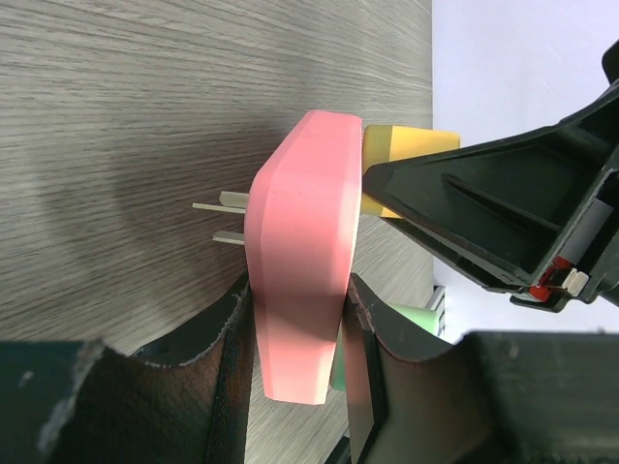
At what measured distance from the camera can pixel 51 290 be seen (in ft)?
0.382

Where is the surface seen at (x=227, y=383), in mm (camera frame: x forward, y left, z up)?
(89, 19, -36)

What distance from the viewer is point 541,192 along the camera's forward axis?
15.2 centimetres

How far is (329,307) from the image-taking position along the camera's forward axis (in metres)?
0.124

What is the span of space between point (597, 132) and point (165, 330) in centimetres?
18.9

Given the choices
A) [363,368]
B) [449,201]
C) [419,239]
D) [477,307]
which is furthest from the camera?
[477,307]

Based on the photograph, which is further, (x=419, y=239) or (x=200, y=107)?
(x=419, y=239)

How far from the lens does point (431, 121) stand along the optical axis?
49.8cm

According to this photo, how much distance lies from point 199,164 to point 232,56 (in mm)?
56

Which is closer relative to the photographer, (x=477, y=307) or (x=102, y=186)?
(x=102, y=186)

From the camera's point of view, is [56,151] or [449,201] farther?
[449,201]

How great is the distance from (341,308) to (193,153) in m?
0.091

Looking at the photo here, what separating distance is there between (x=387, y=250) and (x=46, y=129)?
31.5 cm

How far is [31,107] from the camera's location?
0.358 feet

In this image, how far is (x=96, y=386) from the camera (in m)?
0.038

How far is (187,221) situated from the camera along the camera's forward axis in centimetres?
16.1

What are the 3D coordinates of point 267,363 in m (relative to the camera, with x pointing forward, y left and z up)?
(0.155, 0.017, -0.054)

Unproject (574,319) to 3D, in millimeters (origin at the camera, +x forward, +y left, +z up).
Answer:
(528, -374, -123)

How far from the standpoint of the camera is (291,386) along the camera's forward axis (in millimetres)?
165

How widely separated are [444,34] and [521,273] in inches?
19.01

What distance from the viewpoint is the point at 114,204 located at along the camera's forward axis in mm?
133

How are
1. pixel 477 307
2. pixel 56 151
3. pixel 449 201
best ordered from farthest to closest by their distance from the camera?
pixel 477 307 > pixel 449 201 > pixel 56 151
